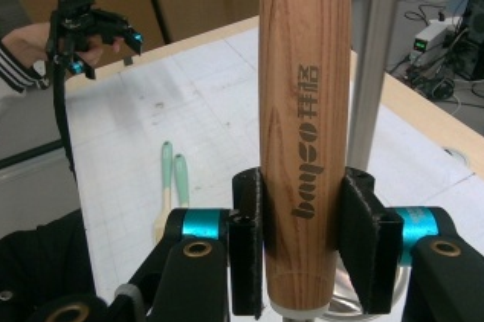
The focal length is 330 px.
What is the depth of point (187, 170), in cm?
51.2
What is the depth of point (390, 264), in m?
0.075
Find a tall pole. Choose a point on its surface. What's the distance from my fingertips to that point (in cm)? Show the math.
Where the fingertips would meet: pixel (291, 201), depth ~ 11.2 cm
Tall pole: pixel (373, 77), depth ~ 20.6 cm
Ahead = object depth - fingertip depth = 20.6 - 11.2 = 9.4 cm
Right of the fingertips ~ 5.8 cm
Down from the fingertips ~ -7.2 cm
Straight-line distance = sqrt(ahead**2 + right**2 + down**2) = sqrt(9.4**2 + 5.8**2 + (-7.2)**2) = 13.2 cm
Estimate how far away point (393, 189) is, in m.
0.448
